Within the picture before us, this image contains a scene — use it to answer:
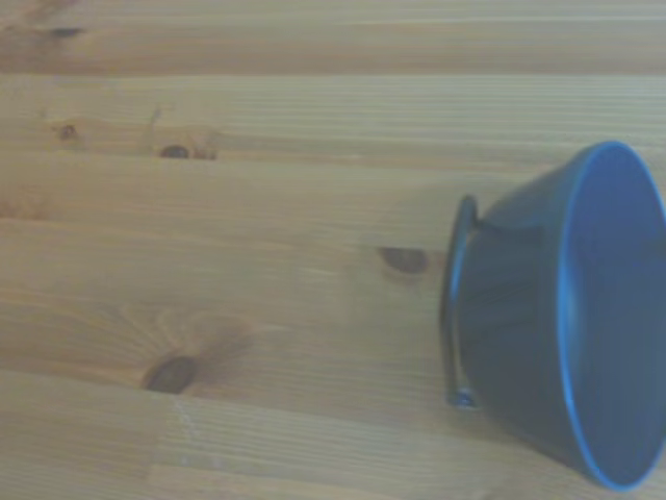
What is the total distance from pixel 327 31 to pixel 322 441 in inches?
9.36

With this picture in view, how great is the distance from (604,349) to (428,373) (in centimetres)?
8.0

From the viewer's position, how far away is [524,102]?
0.345 m

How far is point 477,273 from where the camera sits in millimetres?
227

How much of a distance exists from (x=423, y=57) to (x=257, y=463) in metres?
0.239

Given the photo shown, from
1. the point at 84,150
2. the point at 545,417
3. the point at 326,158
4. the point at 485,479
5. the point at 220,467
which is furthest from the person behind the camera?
the point at 84,150

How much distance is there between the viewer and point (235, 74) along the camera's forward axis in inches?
15.53

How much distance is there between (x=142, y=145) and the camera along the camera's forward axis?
39.5 centimetres

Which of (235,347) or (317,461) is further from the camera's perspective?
(235,347)

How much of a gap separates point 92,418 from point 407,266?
0.188 meters

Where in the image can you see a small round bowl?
(562,313)

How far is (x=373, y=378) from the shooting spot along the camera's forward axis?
32.0cm

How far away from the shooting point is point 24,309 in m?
0.378

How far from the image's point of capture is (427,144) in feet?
1.153

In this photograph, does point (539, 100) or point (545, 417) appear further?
point (539, 100)

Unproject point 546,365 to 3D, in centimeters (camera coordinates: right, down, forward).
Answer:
(6.6, 3.4, 19.8)

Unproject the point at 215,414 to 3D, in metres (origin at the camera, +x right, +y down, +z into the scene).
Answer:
(-0.060, 0.084, 0.333)

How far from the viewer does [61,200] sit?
39.6cm
